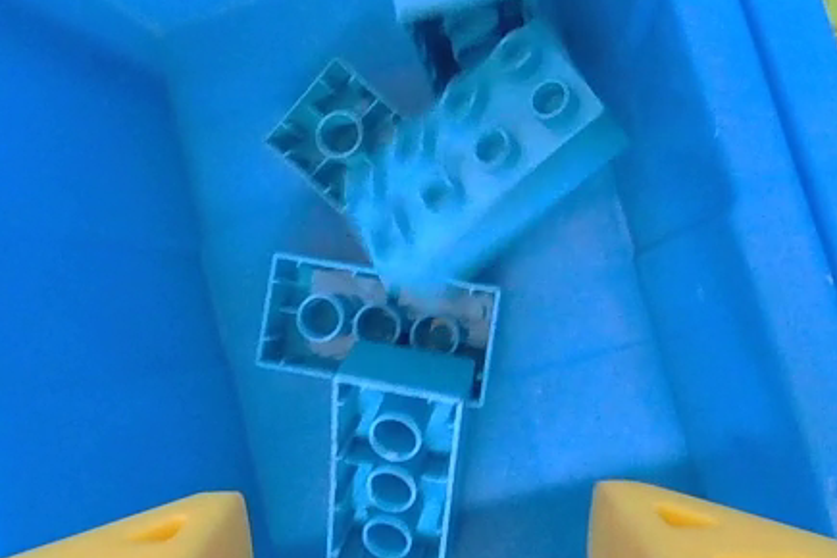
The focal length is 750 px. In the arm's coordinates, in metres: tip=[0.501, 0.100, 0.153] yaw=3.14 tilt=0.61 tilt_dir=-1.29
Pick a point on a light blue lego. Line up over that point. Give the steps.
Light blue lego: at (397, 399)
Going straight down, the gripper lands at: (502, 417)
Offset right in the picture ≈ -0.022 m
Offset up in the picture ≈ 0.008 m
Picture right, in the arm's axes = (cos(yaw), sin(yaw)) = (cos(3.14), sin(3.14)) = (-1.000, 0.002)
Picture up, in the arm's axes = (-sin(yaw), cos(yaw)) = (-0.002, -1.000)
Move = offset right × picture right + offset up × picture up = -0.022 × (-1.000, 0.002) + 0.008 × (-0.002, -1.000) = (0.022, -0.008) m
New position = tip + move = (0.501, 0.100) + (0.022, -0.008) = (0.523, 0.092) m
Distance to move = √(0.022² + (-0.008)²) = 0.023 m
Lined up before the move (within 0.02 m)? 0.023 ≥ 0.02, so no
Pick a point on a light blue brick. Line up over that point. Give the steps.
Light blue brick: at (470, 170)
Going straight down, the gripper lands at: (502, 417)
Offset right in the picture ≈ 0.000 m
Offset up in the picture ≈ 0.061 m
Picture right, in the arm's axes = (cos(yaw), sin(yaw)) = (cos(3.14), sin(3.14)) = (-1.000, 0.002)
Picture up, in the arm's axes = (-sin(yaw), cos(yaw)) = (-0.002, -1.000)
Move = offset right × picture right + offset up × picture up = 0.000 × (-1.000, 0.002) + 0.061 × (-0.002, -1.000) = (0.000, -0.061) m
New position = tip + move = (0.501, 0.100) + (0.000, -0.061) = (0.501, 0.039) m
Distance to move = √(0.000² + (-0.061)²) = 0.061 m
Lined up before the move (within 0.02 m)? 0.061 ≥ 0.02, so no
